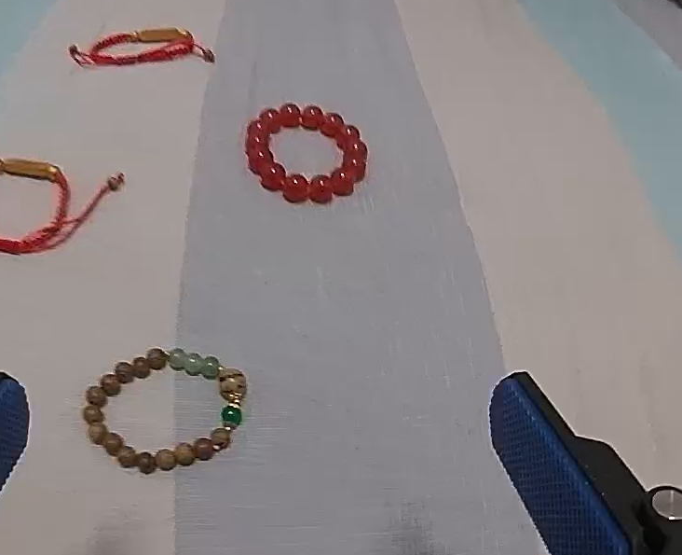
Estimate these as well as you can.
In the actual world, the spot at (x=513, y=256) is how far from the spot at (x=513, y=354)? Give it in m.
About 0.059 metres.
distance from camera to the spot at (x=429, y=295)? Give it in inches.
About 10.8 inches.
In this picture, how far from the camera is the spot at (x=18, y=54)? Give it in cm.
About 33.9 centimetres.
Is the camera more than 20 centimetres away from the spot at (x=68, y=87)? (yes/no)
Yes.
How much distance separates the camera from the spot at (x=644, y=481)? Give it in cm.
About 23.3 centimetres.
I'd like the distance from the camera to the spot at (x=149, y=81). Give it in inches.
About 13.1 inches.
